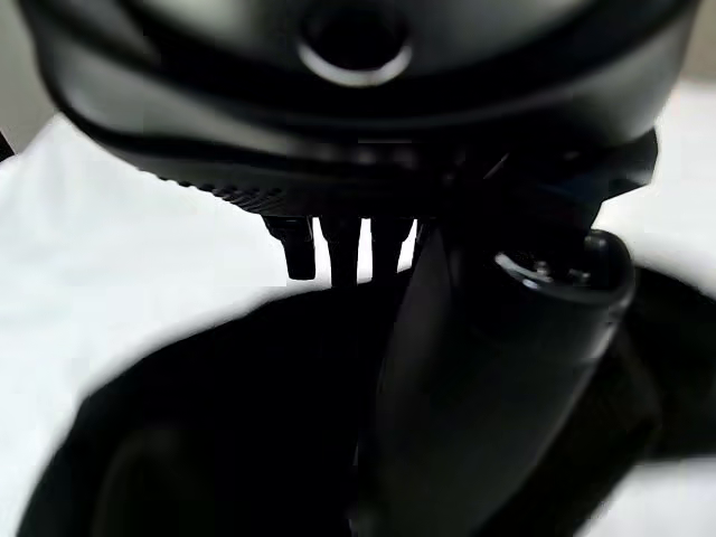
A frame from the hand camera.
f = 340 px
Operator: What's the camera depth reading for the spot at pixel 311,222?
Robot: 12 centimetres
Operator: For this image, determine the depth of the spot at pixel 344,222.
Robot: 11 centimetres
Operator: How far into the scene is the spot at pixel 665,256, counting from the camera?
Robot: 19 centimetres
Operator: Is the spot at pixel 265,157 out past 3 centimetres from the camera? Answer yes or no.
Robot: yes
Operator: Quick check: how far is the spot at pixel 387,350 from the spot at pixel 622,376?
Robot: 13 centimetres
